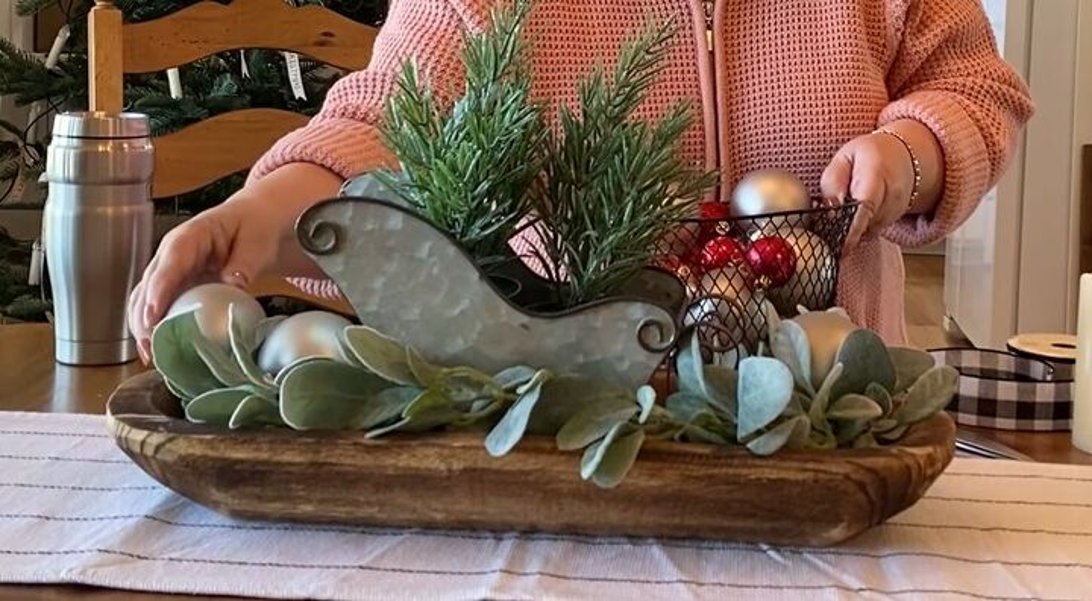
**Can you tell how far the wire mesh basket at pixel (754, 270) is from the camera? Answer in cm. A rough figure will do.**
Depth: 140 centimetres.

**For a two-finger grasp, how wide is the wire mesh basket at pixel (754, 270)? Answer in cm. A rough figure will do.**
That'd be about 13 centimetres.

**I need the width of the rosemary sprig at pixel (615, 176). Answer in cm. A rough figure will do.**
Around 10 centimetres, I'd say.

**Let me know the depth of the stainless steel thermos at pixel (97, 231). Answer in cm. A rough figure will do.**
180 centimetres from the camera.

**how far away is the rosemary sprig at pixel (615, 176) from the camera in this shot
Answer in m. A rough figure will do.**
About 1.23 metres from the camera.

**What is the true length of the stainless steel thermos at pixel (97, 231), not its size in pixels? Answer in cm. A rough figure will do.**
About 22 centimetres.

